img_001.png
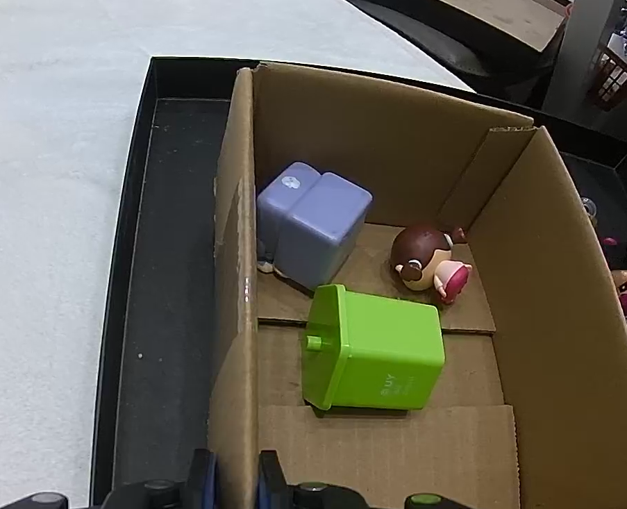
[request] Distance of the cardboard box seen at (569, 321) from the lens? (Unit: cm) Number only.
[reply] 20.6
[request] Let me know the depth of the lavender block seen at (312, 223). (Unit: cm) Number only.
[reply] 22.6
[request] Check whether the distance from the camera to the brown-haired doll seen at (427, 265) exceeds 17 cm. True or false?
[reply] true
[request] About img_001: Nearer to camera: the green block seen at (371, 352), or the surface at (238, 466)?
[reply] surface at (238, 466)
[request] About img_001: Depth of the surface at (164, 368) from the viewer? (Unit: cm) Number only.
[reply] 22.5
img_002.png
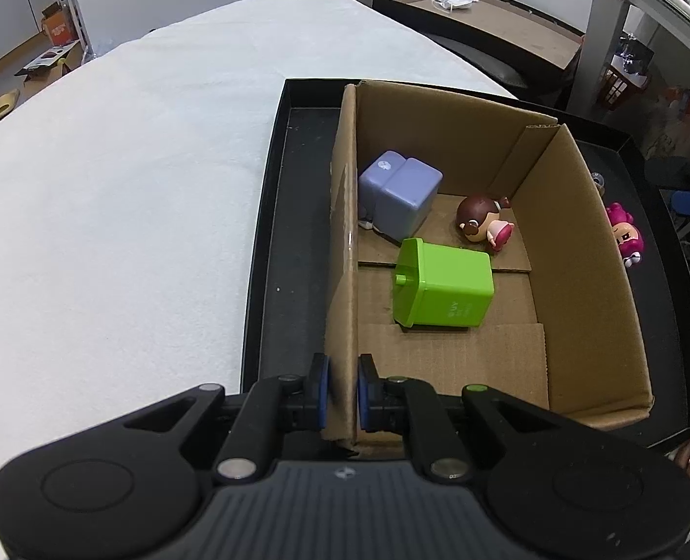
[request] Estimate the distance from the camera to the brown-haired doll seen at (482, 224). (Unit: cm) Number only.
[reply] 23.6
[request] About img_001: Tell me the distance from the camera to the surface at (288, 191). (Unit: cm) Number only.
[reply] 23.5
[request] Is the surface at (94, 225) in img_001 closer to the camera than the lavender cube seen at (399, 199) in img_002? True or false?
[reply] false
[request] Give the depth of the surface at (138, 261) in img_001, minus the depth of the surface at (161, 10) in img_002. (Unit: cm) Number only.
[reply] -74.0
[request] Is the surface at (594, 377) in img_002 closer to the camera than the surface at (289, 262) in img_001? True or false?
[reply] true
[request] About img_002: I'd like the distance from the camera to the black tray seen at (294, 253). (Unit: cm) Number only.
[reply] 25.3
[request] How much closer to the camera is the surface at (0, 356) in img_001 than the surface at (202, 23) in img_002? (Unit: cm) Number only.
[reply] 21.2
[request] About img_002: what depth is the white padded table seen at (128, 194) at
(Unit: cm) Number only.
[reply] 27.3
